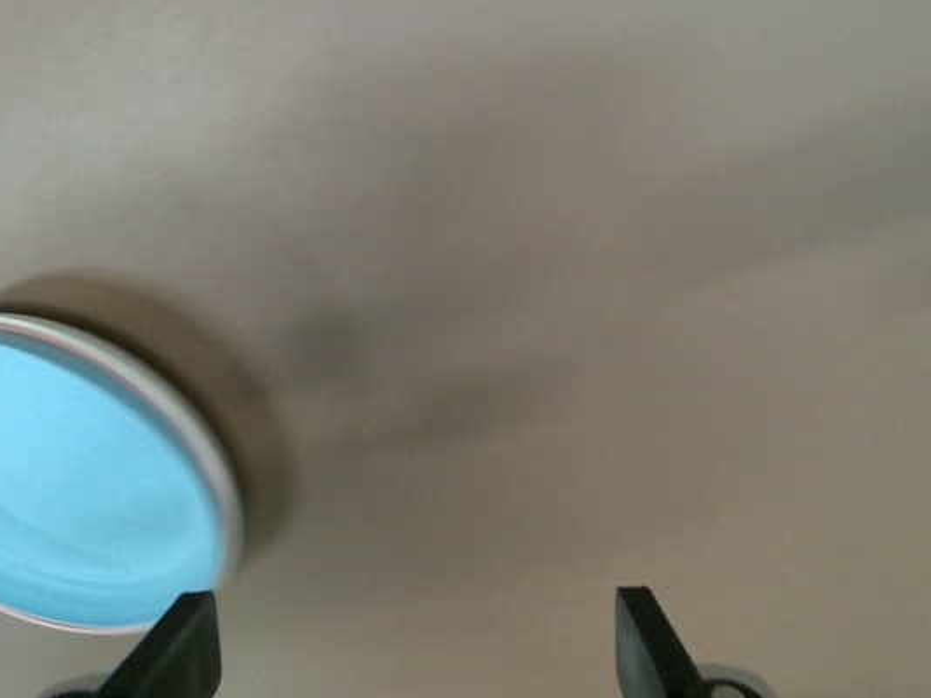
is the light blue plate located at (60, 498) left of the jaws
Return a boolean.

true

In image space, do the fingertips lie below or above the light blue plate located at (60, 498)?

below

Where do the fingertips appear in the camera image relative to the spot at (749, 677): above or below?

above

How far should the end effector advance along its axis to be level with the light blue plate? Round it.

7 inches

